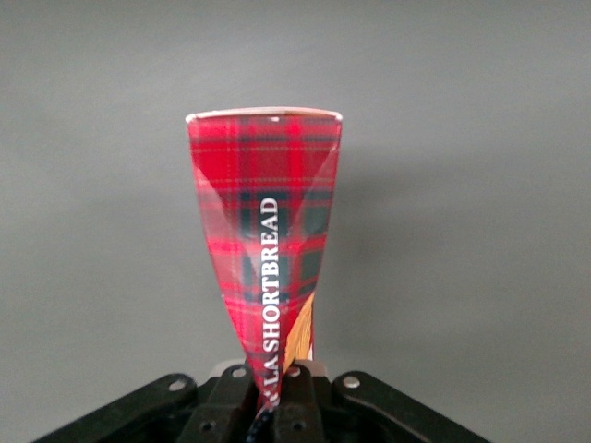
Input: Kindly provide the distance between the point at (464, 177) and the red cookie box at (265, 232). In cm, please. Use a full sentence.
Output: The Euclidean distance from the point at (464, 177) to the red cookie box at (265, 232) measures 33.5 centimetres.
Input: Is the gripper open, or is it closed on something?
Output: The gripper is closed on the bottom end of a package.
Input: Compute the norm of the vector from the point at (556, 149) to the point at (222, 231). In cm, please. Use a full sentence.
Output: In the real scene, the point at (556, 149) and the point at (222, 231) are separated by 39.8 centimetres, point to point.
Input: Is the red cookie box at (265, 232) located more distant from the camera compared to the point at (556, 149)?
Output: no
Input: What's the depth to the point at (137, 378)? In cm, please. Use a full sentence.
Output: The point at (137, 378) lies at roughly 43.8 centimetres from the camera.
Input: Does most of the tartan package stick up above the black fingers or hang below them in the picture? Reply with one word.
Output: Above
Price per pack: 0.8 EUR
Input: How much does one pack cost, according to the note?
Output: One pack costs 0.8 EUR.
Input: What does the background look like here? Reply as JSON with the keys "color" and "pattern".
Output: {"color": "grey", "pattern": "plain"}
